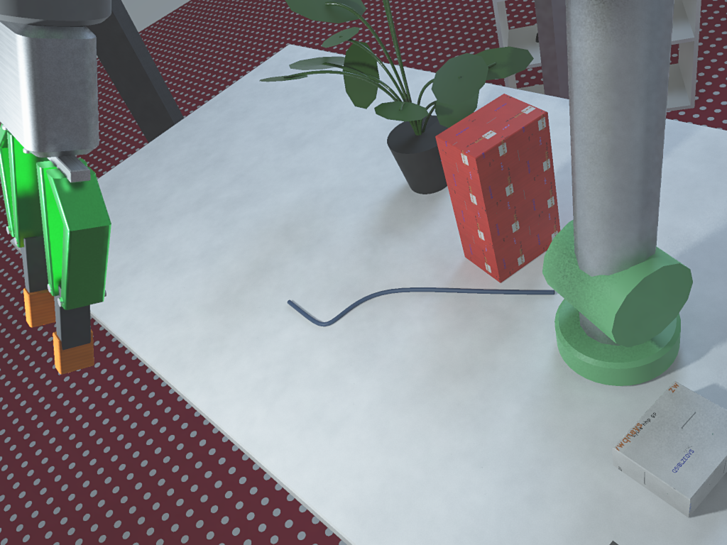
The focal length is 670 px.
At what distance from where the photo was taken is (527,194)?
0.719 meters

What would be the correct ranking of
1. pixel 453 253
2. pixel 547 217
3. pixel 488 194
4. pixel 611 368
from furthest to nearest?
pixel 453 253 → pixel 547 217 → pixel 488 194 → pixel 611 368

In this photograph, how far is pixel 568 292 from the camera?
2.000 feet

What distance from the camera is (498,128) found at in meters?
0.676

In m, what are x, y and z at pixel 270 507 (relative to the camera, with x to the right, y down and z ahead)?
(-0.242, 0.608, 1.733)

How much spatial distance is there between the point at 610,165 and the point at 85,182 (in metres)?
0.361

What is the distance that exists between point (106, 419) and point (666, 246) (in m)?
1.860

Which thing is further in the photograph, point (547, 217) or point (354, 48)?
point (354, 48)

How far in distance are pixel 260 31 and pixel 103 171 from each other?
1372mm

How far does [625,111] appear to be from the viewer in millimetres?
461

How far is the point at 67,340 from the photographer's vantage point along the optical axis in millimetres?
366

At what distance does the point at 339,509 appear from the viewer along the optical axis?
62.7 cm

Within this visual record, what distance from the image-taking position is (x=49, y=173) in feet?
1.028

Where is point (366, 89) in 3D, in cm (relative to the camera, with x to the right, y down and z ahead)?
(0.4, -24.1, 87.8)

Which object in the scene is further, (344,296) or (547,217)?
(344,296)

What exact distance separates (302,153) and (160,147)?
0.322m

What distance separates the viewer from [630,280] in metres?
0.553
